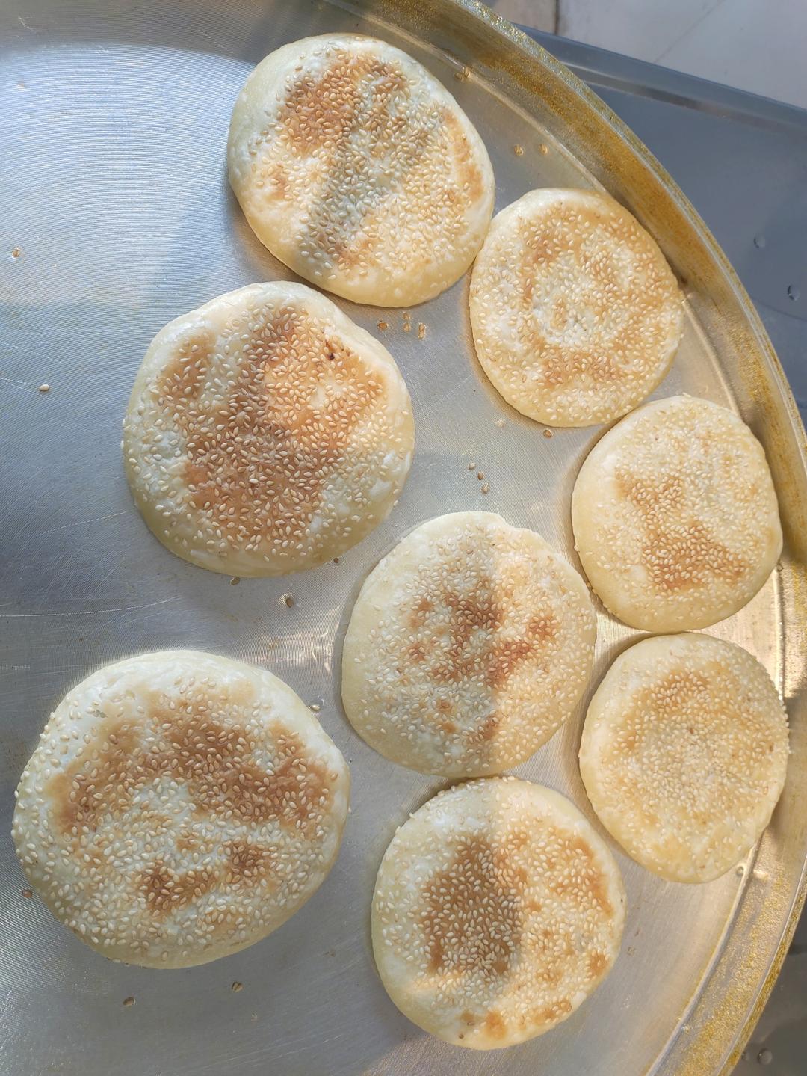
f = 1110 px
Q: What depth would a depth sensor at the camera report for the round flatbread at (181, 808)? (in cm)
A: It's roughly 31.8 cm from the lens.
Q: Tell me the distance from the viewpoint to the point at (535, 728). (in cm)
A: That's 34.6 cm.
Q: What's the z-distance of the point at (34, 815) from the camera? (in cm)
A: Maybe 31.4 cm.
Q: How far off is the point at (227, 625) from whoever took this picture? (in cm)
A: Maybe 33.8 cm.
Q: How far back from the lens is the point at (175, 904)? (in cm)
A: That's 31.8 cm.
